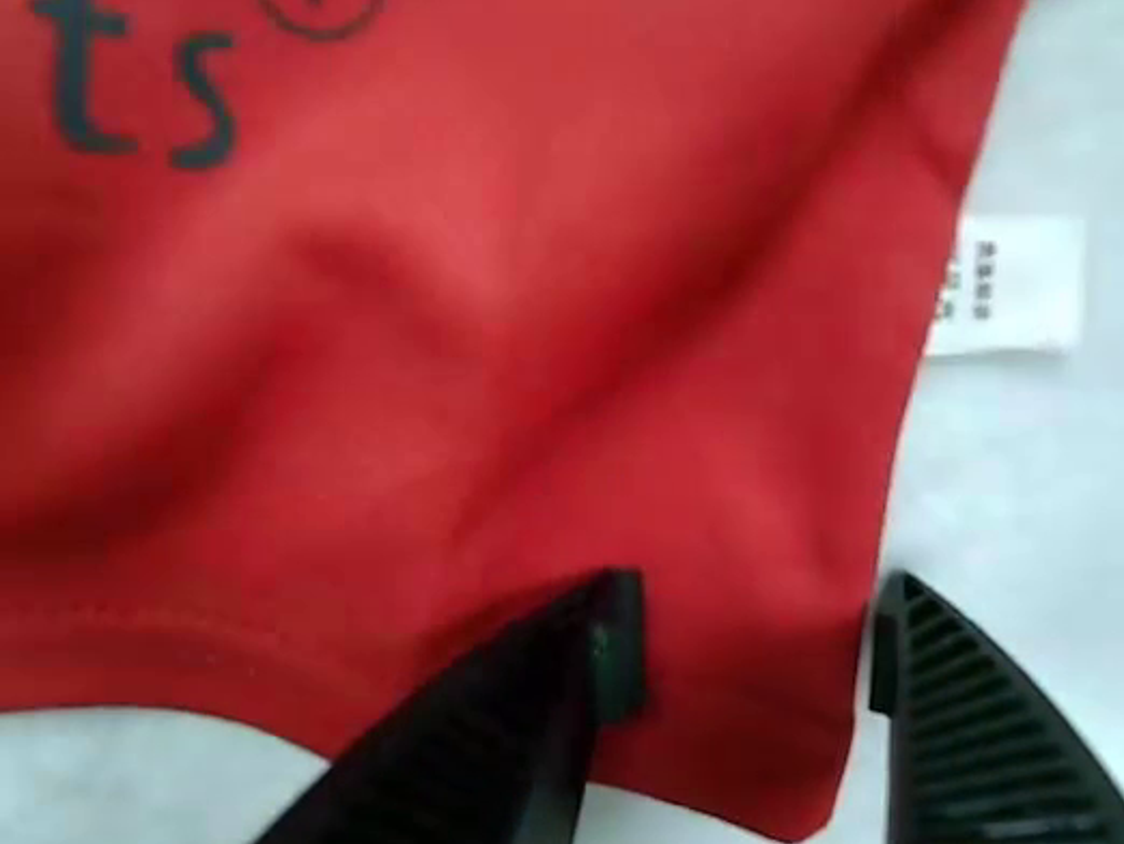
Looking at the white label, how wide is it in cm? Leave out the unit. 1.6
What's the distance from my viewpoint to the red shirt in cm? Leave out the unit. 11.5
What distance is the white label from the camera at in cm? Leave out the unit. 11.2
